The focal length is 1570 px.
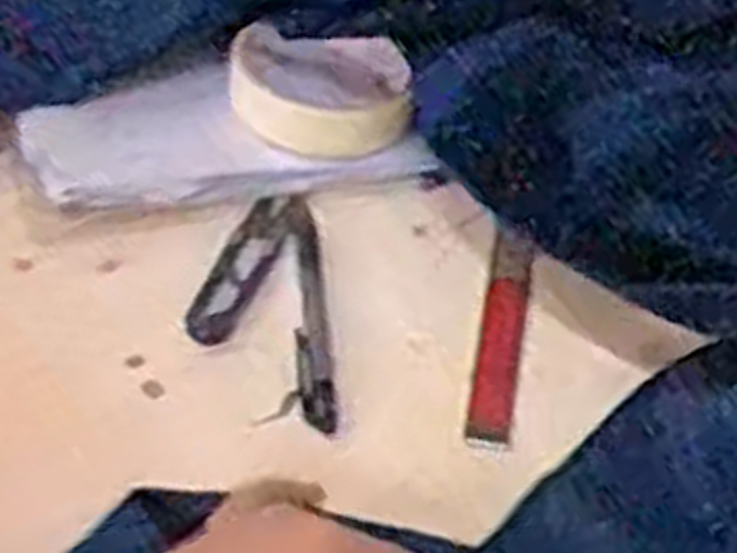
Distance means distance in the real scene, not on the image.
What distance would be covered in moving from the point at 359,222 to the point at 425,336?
77mm

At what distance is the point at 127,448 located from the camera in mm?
583

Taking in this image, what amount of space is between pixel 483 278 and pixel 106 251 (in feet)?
0.52

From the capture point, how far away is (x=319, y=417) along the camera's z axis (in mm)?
594

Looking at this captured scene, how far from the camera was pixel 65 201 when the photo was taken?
675mm

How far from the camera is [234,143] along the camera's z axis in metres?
0.70

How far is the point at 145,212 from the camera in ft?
2.21

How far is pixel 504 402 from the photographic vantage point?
1.996ft

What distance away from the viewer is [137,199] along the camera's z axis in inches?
26.71

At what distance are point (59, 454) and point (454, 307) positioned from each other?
0.17 metres

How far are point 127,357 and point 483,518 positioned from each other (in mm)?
156

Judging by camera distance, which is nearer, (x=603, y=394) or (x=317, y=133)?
(x=603, y=394)

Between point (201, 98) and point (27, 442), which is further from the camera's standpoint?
point (201, 98)

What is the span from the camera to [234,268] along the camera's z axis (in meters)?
0.66

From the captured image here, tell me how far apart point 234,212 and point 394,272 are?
0.07 meters

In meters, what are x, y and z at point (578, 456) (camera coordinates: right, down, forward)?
(0.079, 0.067, 0.586)

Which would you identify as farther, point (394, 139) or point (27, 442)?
point (394, 139)

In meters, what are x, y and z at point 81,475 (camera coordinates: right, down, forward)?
(-0.103, 0.072, 0.569)

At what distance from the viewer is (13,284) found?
651 millimetres

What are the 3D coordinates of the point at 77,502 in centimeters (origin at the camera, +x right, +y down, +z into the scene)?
(-10.3, 8.0, 55.9)

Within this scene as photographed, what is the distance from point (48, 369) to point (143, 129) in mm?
139
